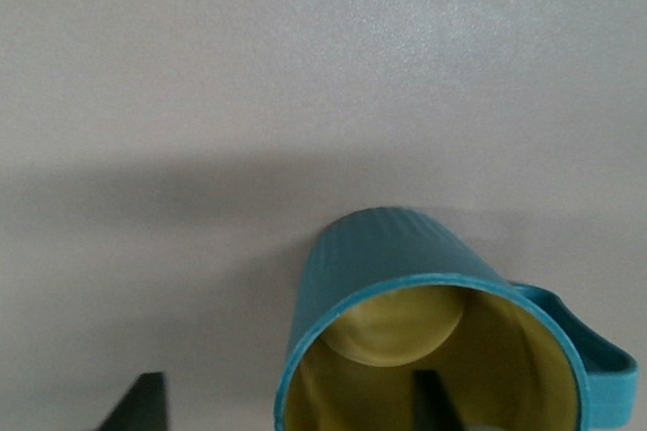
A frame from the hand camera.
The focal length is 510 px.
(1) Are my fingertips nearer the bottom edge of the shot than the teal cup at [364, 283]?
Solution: Yes.
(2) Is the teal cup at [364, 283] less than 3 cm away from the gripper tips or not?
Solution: No.
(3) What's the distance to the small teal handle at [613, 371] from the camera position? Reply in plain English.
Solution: The depth is 14.4 cm.
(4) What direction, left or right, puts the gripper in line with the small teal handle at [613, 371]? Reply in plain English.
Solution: Right for the small teal handle at [613, 371].
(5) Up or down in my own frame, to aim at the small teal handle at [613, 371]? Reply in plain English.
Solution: Nudge it up.
